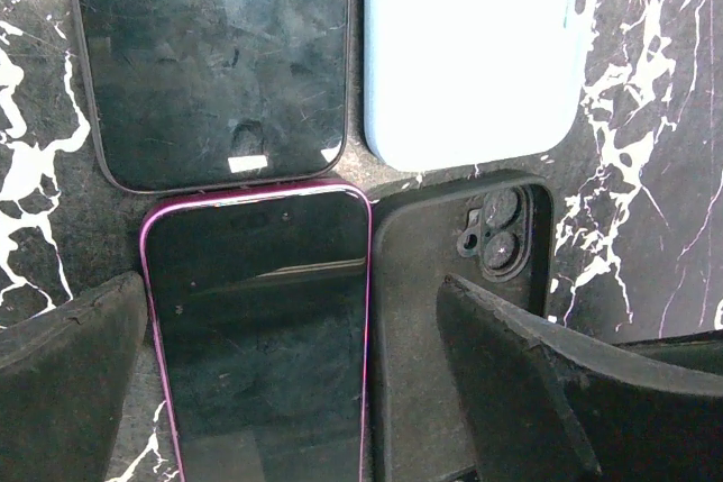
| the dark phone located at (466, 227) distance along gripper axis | 0.034 meters |
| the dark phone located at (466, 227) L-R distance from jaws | right: 0.066 meters |
